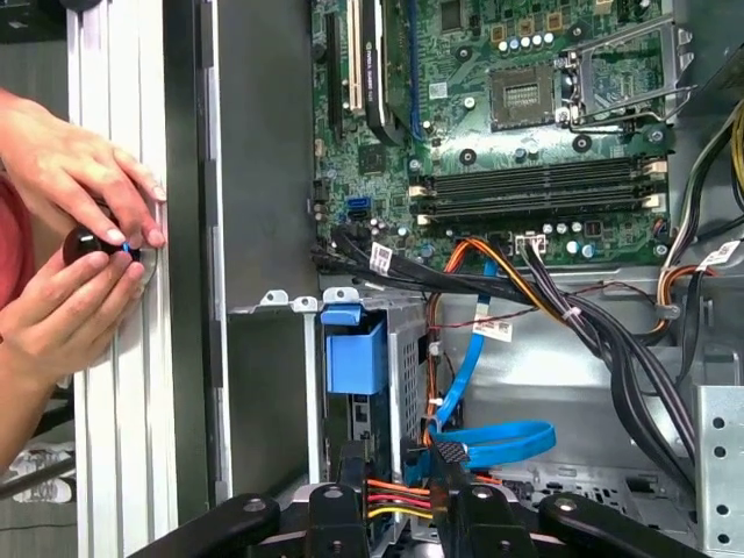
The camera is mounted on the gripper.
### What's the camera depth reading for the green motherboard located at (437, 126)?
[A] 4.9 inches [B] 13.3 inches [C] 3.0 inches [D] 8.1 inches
B

